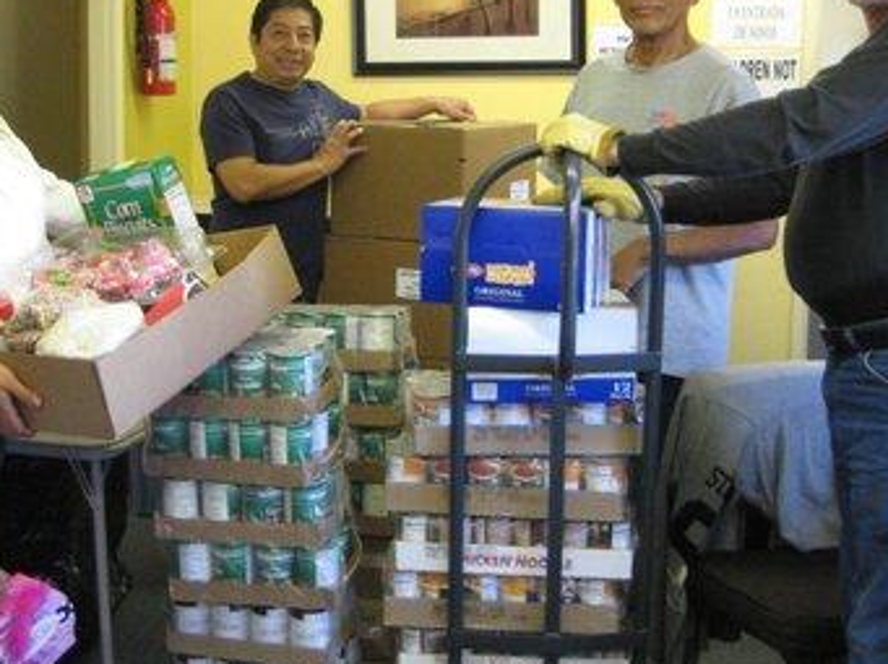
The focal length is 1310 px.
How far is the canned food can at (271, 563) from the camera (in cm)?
234.8
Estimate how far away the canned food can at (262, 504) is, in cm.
233.4
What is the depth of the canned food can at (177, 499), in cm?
235.9
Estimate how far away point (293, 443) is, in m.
2.30
